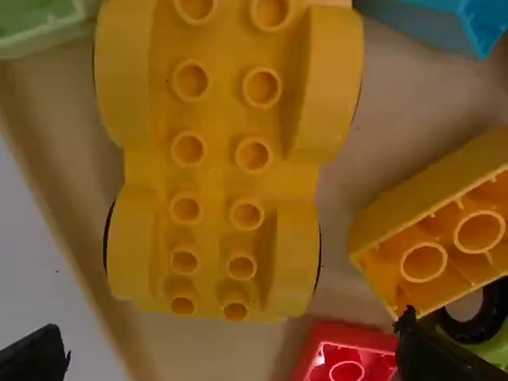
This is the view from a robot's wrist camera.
**Would translating the red block located at (345, 368) in the image's +x direction increase its horizontal distance from the gripper?**
Yes.

**Okay, so there's the orange-yellow block located at (429, 242). Is the tan tray located at (210, 373) farther from the camera than that, or closer?**
Farther.

**Would a person carrying the orange-yellow block located at (429, 242) over to the tan tray located at (210, 373) have to move it toward the right or the left side of the photo?**
Left.

**When the tan tray located at (210, 373) is moved to the orange-yellow block located at (429, 242), is the motion up or down in the image?**
Up.

**In the frame, which way do you look from the red block located at (345, 368) to find the orange-yellow block located at (429, 242): down or up?**
Up.

